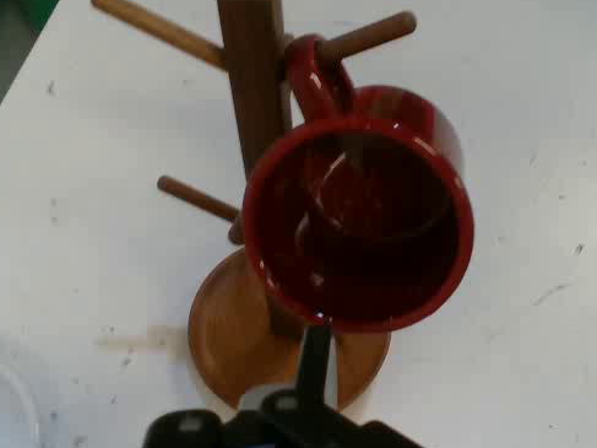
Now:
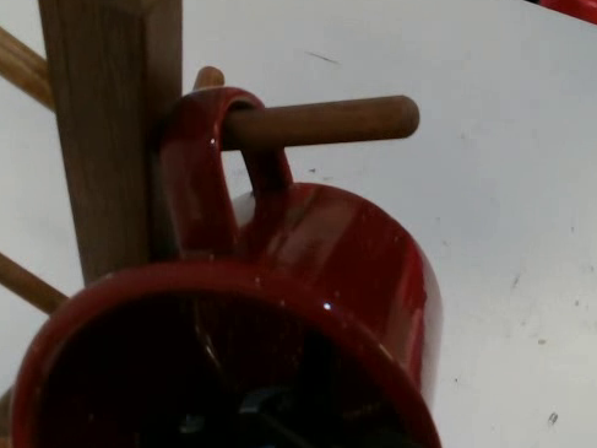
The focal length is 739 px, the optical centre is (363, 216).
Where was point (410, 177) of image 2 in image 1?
[433, 99]
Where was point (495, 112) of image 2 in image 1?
[491, 32]
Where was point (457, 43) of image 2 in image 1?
out of view
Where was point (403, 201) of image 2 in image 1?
hidden
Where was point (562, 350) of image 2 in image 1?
[578, 199]
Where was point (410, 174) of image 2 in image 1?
[432, 97]
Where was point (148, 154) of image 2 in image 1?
[277, 80]
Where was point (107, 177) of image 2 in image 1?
[257, 100]
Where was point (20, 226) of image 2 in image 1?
[156, 198]
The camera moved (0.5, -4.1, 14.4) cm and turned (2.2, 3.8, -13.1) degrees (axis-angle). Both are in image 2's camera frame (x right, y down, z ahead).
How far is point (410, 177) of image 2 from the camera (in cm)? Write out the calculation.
In image 1: (433, 99)
Lens distortion: small
With the camera's turn undone = (433, 99) rotated by (-2.2, -3.8, 13.1) degrees = (405, 141)
Shift in y = 141 - 177 = -36 px
Pixels from centre = 141 - 216 = -75 px
Depth = (focal length * move down - pixels from centre * move ahead) / shift = (739 * (-4.1) - (-75) * 14.4) / (-36) = (-3029.9 - (-1080)) / (-36) = -1949.9 / (-36) = 54.2 cm
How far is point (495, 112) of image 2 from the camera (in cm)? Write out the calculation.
In image 1: (491, 32)
Lens distortion: small
With the camera's turn undone = (491, 32) rotated by (-2.2, -3.8, 13.1) degrees = (475, 91)
Shift in y = 91 - 112 = -21 px
Pixels from centre = 91 - 216 = -125 px
Depth = (focal length * move down - pixels from centre * move ahead) / shift = (739 * (-4.1) - (-125) * 14.4) / (-21) = (-3029.9 - (-1800)) / (-21) = -1229.9 / (-21) = 58.6 cm
